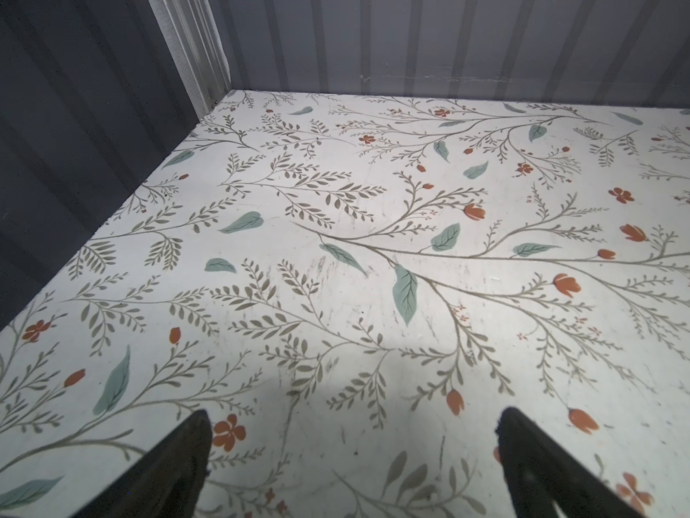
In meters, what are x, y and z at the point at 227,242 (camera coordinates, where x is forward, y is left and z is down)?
(0.212, 0.084, -0.011)

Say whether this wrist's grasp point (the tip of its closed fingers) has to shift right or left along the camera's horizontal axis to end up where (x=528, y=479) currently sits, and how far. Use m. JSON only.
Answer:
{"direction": "right", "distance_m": 0.048}

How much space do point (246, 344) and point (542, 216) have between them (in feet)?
0.713

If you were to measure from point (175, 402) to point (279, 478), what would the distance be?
0.210 ft

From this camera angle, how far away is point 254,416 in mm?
141

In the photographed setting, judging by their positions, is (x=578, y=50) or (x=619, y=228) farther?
(x=578, y=50)

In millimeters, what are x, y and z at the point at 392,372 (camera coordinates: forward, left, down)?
(149, -25, 55)

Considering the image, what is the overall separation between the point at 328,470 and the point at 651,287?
0.208 meters

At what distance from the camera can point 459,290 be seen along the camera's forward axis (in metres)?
0.175

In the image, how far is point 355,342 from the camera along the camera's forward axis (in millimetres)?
160

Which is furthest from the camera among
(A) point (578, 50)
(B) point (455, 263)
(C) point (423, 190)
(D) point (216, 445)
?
(A) point (578, 50)

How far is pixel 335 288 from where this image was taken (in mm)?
182

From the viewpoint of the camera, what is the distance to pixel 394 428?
0.133 m

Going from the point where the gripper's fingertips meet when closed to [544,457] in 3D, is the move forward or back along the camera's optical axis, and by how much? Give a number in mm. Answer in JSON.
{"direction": "back", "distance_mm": 23}

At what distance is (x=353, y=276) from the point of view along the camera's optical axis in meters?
0.187

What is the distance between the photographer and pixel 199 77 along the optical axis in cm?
38.5

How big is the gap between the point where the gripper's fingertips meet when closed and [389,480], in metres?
0.049

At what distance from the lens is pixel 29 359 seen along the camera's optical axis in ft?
0.549

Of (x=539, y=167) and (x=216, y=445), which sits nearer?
(x=216, y=445)

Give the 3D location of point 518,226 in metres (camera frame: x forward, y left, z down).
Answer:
(0.203, -0.124, -0.021)

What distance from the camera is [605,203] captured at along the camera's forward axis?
0.212m

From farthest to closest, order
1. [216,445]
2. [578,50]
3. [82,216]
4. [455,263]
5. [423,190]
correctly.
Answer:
[578,50]
[82,216]
[423,190]
[455,263]
[216,445]

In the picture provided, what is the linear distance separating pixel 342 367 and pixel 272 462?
0.049 m

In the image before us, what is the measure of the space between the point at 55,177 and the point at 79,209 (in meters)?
0.030

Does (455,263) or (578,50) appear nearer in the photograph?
(455,263)

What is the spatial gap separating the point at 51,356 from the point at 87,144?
0.195 meters

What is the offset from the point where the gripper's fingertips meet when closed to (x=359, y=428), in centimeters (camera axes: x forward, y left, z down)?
(4.1, -0.4, 2.3)
